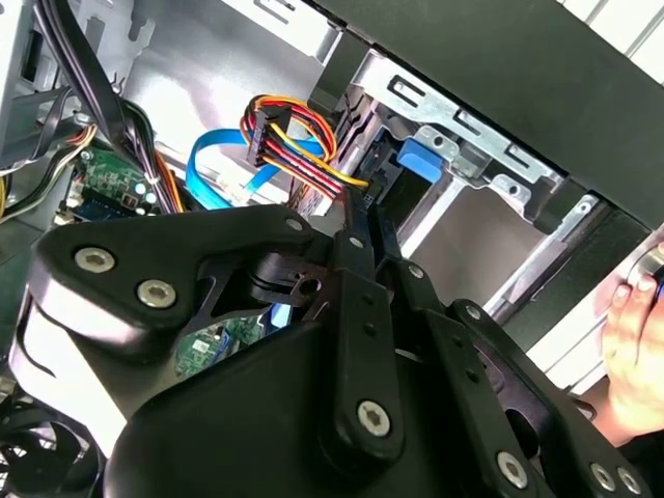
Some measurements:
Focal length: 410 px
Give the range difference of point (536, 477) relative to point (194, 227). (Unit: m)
-0.024 m
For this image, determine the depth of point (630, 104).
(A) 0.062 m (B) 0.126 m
(B) 0.126 m
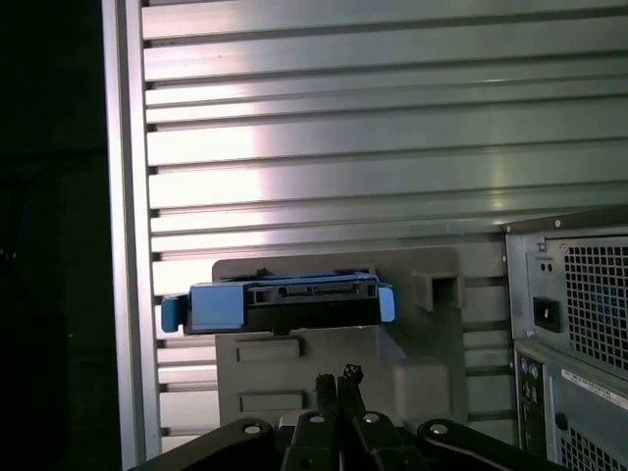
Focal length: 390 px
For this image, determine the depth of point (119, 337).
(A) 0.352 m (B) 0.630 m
(A) 0.352 m
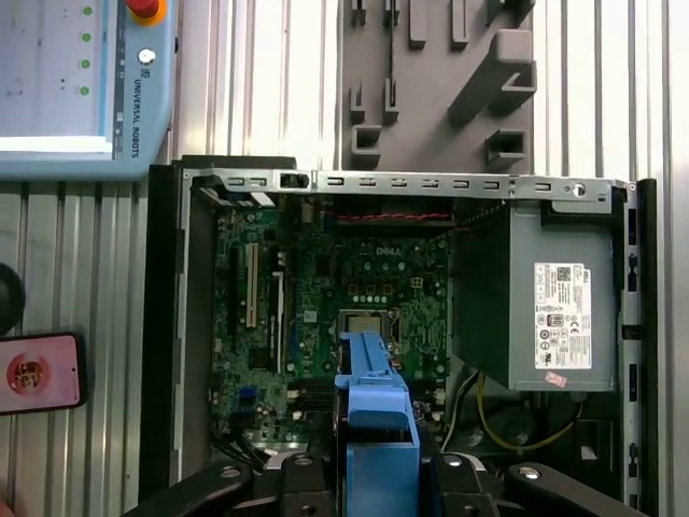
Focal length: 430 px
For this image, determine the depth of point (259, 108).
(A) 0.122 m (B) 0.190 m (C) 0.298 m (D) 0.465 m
(D) 0.465 m
